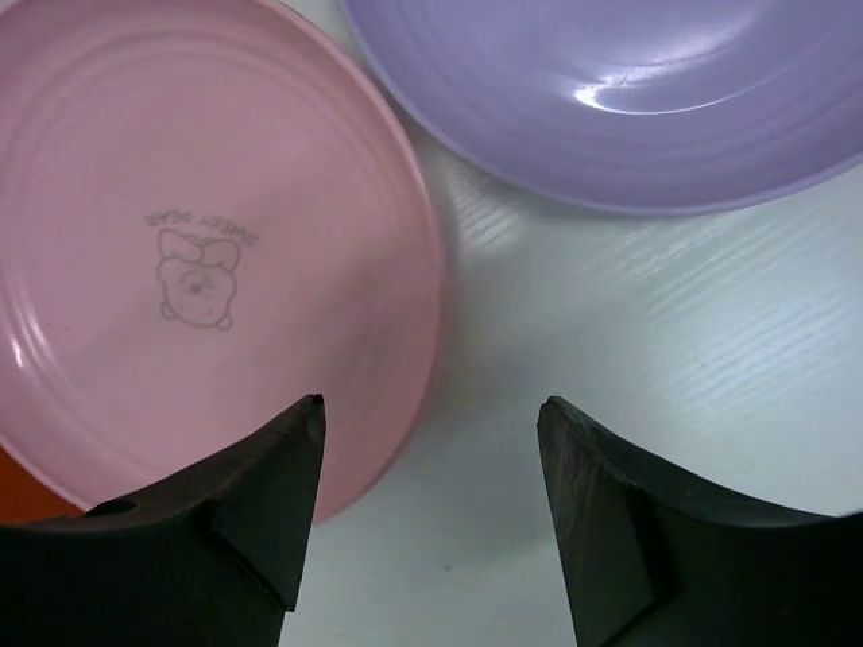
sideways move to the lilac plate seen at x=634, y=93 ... 0.064 m right
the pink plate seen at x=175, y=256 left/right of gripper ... Left
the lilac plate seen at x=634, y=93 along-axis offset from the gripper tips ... 0.082 m
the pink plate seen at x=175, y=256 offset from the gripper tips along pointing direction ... 0.073 m
